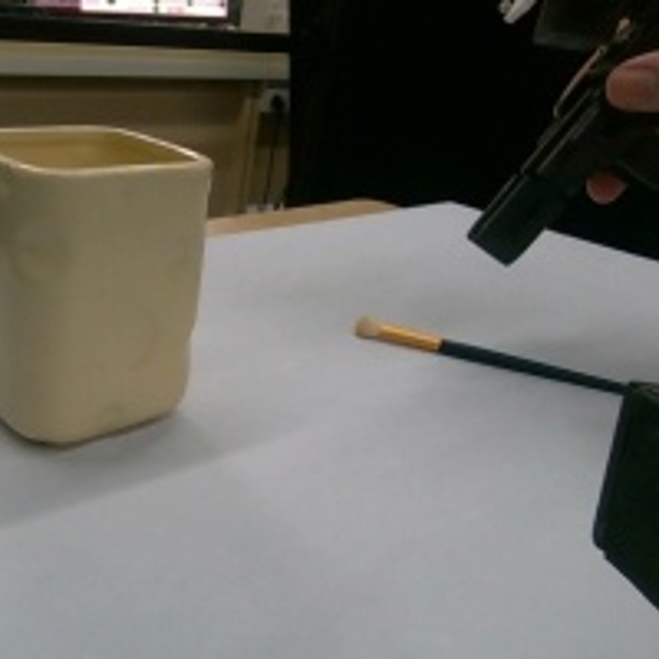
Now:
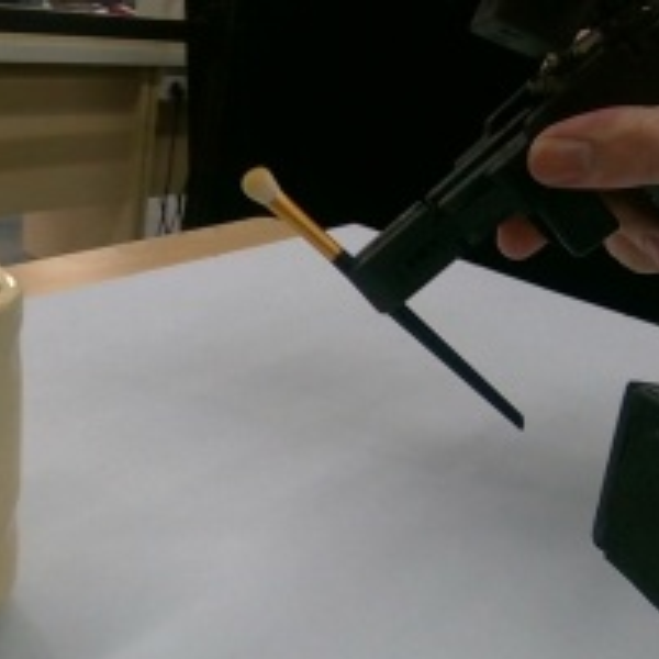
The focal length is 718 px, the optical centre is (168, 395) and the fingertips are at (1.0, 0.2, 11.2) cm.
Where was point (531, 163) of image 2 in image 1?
[609, 92]
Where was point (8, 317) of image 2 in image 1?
[204, 178]
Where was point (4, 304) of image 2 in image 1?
[202, 167]
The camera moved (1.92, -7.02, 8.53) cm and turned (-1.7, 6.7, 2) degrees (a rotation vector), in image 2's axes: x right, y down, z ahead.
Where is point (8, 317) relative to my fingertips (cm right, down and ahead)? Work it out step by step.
Same point in image 1: (204, 178)
Lens distortion: small
Corrected for the turn = (204, 178) rotated by (1.7, -6.7, -2) degrees = (112, 154)
Disparity in y = 154 − 317 = -163 px
Pixels from centre = 154 − 395 = -241 px
Depth = (focal length × move down − pixels from centre × move ahead) / disparity = (718 × (-7.02) − (-241) × 8.53) / (-163) = (-5040.36 − (-2055.73)) / (-163) = -2984.63 / (-163) = 18.3 cm
Right of the camera = (x − centre x) × depth / focal length = (8 − 168) × 18.3 / 718 = -4.1 cm
Down from the camera = (y − centre y) × depth / focal length = (317 − 395) × 18.3 / 718 = -2.0 cm
Offset = (right, down, depth) − fingertips = (-4.1, -2.0, 18.3) − (1.0, 0.2, 11.2) = (-5.1, -2.2, 7.1) cm
If I closed now, would that point be between the fingertips? no
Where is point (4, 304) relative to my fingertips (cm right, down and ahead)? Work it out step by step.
Same point in image 1: (202, 167)
Lens distortion: small
Corrected for the turn = (202, 167) rotated by (1.7, -6.7, -2) degrees = (109, 143)
Disparity in y = 143 − 304 = -161 px
Pixels from centre = 143 − 395 = -252 px
Depth = (focal length × move down − pixels from centre × move ahead) / disparity = (718 × (-7.02) − (-252) × 8.53) / (-161) = (-5040.36 − (-2149.56)) / (-161) = -2890.8 / (-161) = 18.0 cm
Right of the camera = (x − centre x) × depth / focal length = (4 − 168) × 18.0 / 718 = -4.1 cm
Down from the camera = (y − centre y) × depth / focal length = (304 − 395) × 18.0 / 718 = -2.3 cm
Offset = (right, down, depth) − fingertips = (-4.1, -2.3, 18.0) − (1.0, 0.2, 11.2) = (-5.1, -2.5, 6.8) cm
If I closed now, would that point be between the fingertips? no
